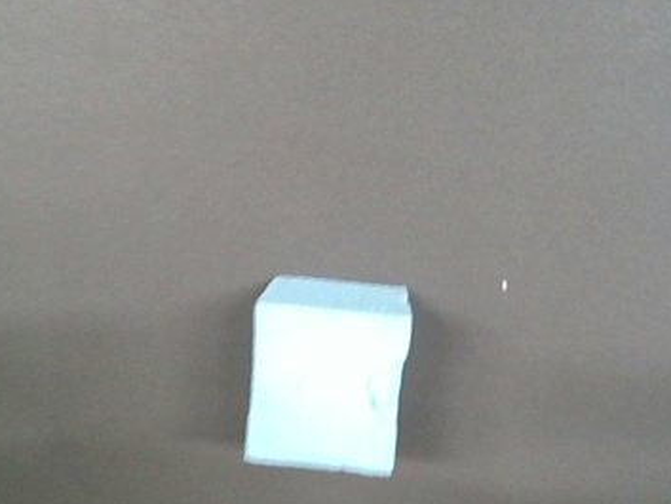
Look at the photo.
The camera is separated from the point at (578,278) by 32cm.
In camera coordinates, the point at (238,101) has a depth of 31cm.
A string stretched from the point at (580,99) to the point at (578,278) would measure 7cm.
The range from the camera to the point at (580,99) is 31cm.
The Euclidean distance from the point at (325,225) to the point at (151,128) measures 9cm.
The point at (325,225) lies at roughly 32cm from the camera.
Looking through the camera, the point at (151,128) is about 31cm away.
The point at (531,360) lies at roughly 32cm from the camera.
